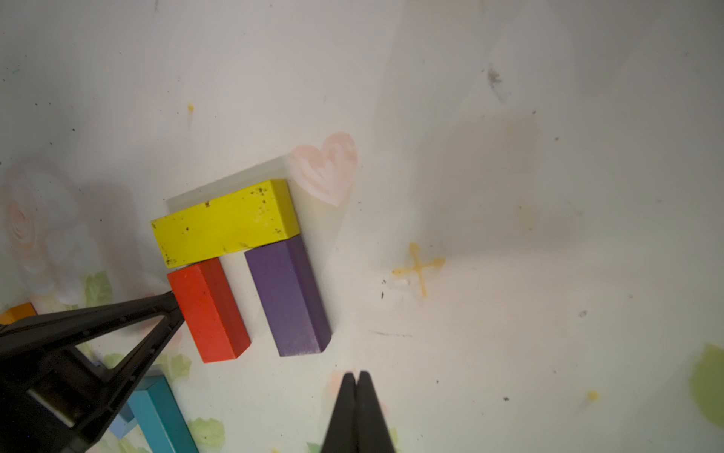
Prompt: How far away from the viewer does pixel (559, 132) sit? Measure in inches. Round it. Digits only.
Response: 4

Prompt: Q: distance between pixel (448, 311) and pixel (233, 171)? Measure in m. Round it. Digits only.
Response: 0.14

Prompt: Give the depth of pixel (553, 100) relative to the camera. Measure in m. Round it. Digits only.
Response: 0.10

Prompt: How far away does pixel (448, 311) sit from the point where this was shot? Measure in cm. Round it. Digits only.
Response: 13

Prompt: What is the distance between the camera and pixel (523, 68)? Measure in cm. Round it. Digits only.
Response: 10

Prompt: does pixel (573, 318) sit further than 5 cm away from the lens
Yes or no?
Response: Yes

